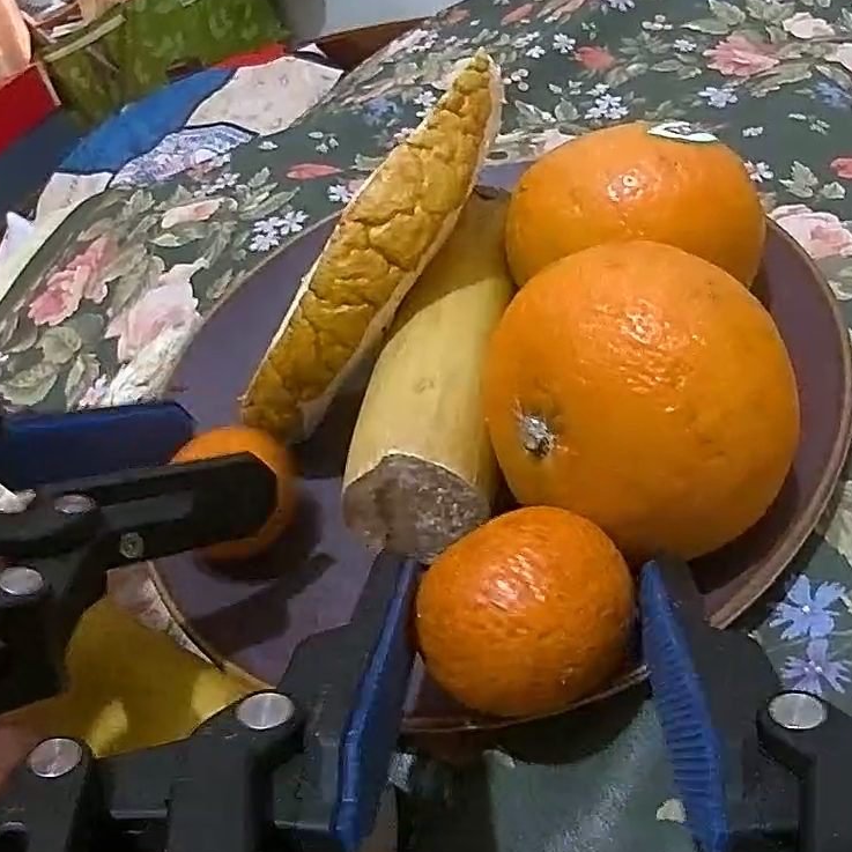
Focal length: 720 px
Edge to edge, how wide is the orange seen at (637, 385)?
~5.9 cm
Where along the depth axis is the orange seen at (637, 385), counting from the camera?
~11.4 cm
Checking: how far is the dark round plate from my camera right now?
~15.2 cm
